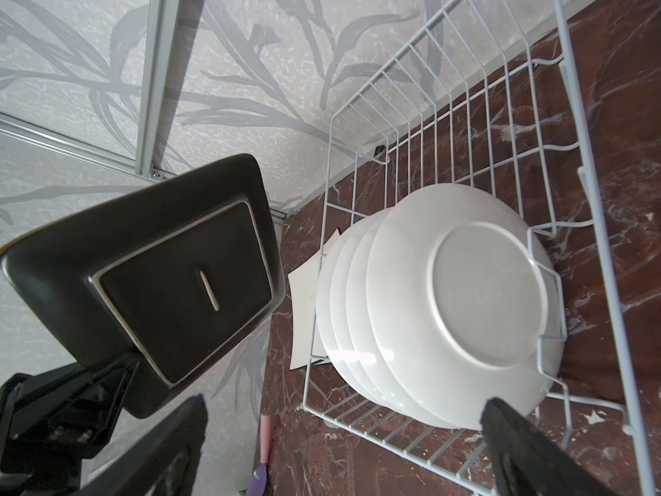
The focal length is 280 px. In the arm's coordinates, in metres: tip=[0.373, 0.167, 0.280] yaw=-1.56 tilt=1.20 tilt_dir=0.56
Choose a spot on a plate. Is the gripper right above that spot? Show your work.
Plate: pixel (462, 302)
Spot straight below the gripper: (586, 398)
Offset right in the image: about -0.023 m
Offset up in the image: about 0.062 m
Image right, in the arm's axes = (cos(yaw), sin(yaw)) = (cos(-1.56), sin(-1.56)) = (0.011, -1.000)
Image up, in the arm's axes = (-sin(yaw), cos(yaw)) = (1.000, 0.011)
Move = offset right * image right + offset up * image up = -0.023 * (0.011, -1.000) + 0.062 * (1.000, 0.011) = (0.062, 0.024) m
New position = tip + move = (0.373, 0.167) + (0.062, 0.024) = (0.435, 0.191) m
Distance to move = sqrt(0.062^2 + 0.024^2) = 0.066 m
Lined up (within 0.02 m)? 0.066 >= 0.02, so no
